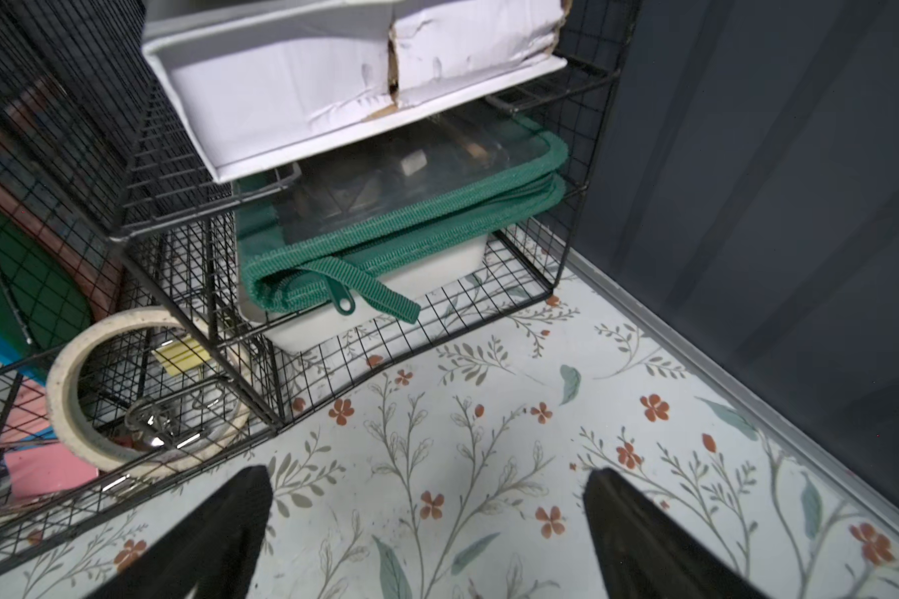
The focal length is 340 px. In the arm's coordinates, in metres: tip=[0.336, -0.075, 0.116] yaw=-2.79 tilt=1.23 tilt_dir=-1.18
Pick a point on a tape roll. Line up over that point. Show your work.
Tape roll: at (83, 440)
Where the gripper would land: (451, 555)
Gap right in the picture ≈ -0.186 m
Gap up in the picture ≈ 0.038 m
Picture right, in the arm's axes = (cos(yaw), sin(yaw)) = (cos(-2.79), sin(-2.79)) = (-0.939, -0.344)
Picture up, in the arm's axes = (-sin(yaw), cos(yaw)) = (0.344, -0.939)
Move = gap right × picture right + gap up × picture up = -0.186 × (-0.939, -0.344) + 0.038 × (0.344, -0.939) = (0.188, 0.028) m
Target = tip + move = (0.336, -0.075) + (0.188, 0.028) = (0.524, -0.047) m
Distance to move = √(0.188² + 0.028²) = 0.190 m
Lined up before the move (within 0.02 m)? 0.190 ≥ 0.02, so no
